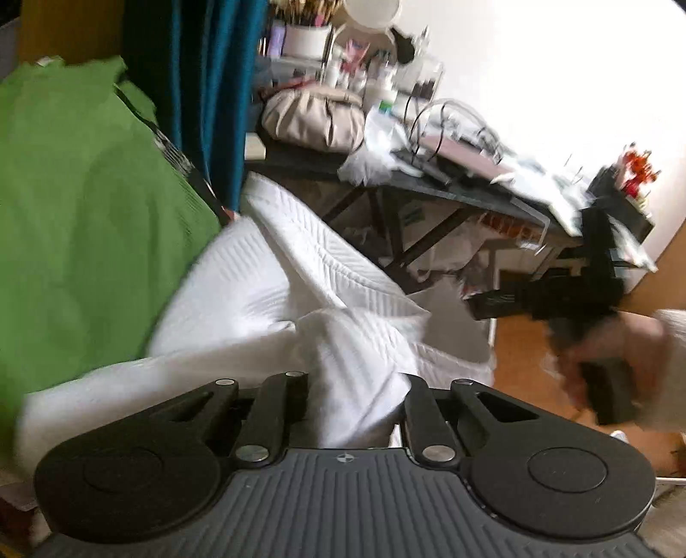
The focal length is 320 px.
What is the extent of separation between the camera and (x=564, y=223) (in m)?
0.693

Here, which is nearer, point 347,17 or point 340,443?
point 340,443

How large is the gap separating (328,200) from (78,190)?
3.341 feet

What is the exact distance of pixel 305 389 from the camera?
0.095 meters

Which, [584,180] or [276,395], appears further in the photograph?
[584,180]

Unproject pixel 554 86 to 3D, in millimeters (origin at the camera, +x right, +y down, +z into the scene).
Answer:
(887, -834, 933)

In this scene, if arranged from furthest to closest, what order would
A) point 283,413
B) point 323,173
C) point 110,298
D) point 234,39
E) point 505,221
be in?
point 505,221 → point 323,173 → point 234,39 → point 110,298 → point 283,413

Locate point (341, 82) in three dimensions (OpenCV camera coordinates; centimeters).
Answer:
(-0.9, -53.5, 72.6)

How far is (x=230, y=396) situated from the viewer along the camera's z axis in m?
0.081

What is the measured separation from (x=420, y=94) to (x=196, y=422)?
1014mm

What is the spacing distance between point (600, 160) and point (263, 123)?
1.725m

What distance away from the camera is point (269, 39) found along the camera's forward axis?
61.8 centimetres

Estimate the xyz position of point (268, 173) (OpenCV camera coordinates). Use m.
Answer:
(-0.135, -0.195, 0.528)

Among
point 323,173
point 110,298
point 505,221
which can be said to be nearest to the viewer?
point 110,298

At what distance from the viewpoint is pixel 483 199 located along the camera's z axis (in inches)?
25.06

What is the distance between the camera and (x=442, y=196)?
60.0cm

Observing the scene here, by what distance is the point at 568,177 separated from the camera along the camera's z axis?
1.221 m

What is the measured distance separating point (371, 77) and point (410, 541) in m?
0.919

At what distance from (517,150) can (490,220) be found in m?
0.725

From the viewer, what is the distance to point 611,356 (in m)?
0.156

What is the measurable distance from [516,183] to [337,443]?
84.2 cm

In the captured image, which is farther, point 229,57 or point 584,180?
point 584,180

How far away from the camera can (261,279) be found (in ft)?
0.679
